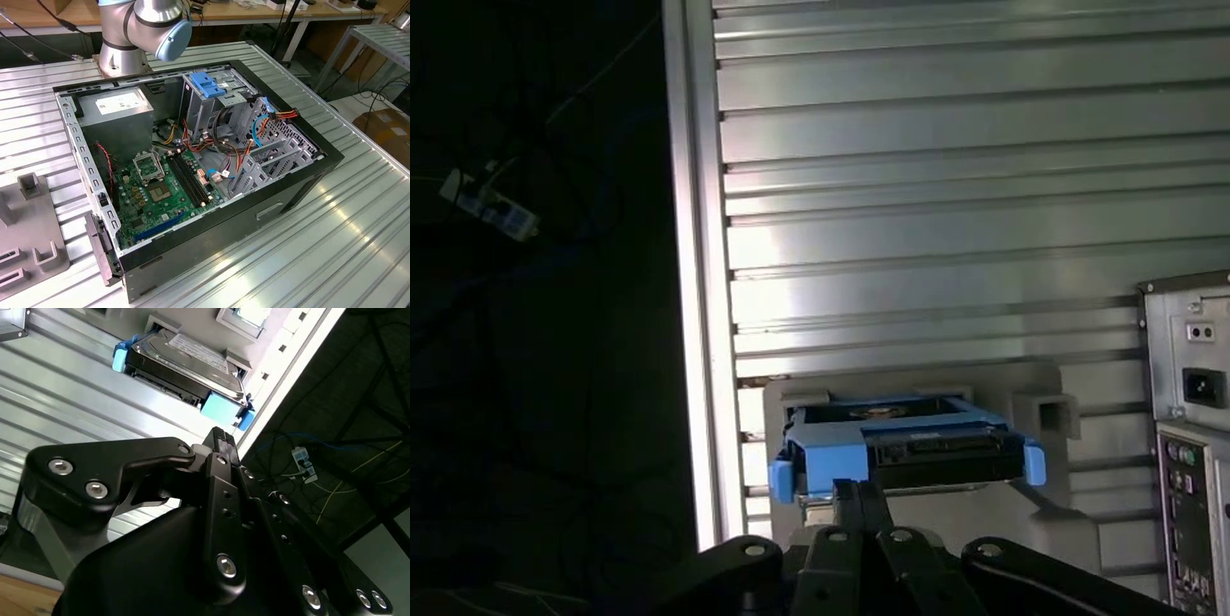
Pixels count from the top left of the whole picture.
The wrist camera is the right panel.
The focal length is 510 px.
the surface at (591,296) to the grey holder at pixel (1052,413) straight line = 43.9 inches
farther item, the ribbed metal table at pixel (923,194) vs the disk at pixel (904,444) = the ribbed metal table
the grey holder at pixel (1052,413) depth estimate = 13.7 inches
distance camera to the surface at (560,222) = 47.6 inches
